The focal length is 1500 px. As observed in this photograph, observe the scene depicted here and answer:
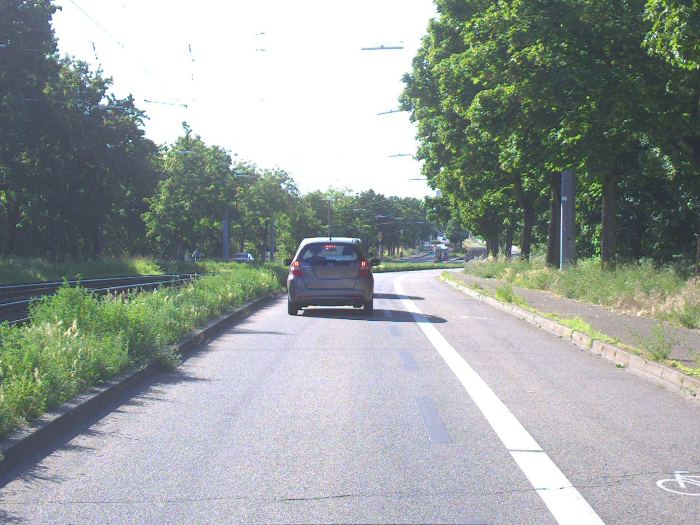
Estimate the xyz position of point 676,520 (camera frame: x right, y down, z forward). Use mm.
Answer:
(1808, 1421, 8279)

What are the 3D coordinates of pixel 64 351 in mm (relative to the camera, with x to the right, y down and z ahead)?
(-2296, 712, 12069)

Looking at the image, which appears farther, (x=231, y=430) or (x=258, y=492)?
(x=231, y=430)

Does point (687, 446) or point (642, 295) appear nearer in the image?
point (687, 446)

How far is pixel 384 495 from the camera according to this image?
28.5ft

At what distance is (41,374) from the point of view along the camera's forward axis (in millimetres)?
11584

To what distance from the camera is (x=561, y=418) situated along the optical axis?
41.6ft

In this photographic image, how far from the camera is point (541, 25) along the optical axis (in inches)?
1008

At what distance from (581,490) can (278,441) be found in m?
2.71

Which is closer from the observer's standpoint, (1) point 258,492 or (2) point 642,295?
(1) point 258,492

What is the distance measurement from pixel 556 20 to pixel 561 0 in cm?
51

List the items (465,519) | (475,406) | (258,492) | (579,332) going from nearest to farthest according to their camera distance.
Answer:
(465,519) → (258,492) → (475,406) → (579,332)

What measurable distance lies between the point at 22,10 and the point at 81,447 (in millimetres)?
52838

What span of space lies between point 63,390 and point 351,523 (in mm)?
4286

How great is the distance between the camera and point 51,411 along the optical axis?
434 inches

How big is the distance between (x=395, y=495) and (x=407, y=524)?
0.78 metres

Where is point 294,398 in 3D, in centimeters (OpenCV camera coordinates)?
(-52, 125, 1389)

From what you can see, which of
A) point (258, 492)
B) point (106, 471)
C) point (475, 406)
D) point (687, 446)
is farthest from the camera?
point (475, 406)

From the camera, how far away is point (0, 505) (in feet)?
27.4

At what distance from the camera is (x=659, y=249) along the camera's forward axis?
174 ft

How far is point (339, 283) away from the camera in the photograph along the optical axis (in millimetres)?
28103

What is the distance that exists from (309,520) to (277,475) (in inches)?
56.6

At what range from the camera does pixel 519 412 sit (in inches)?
508
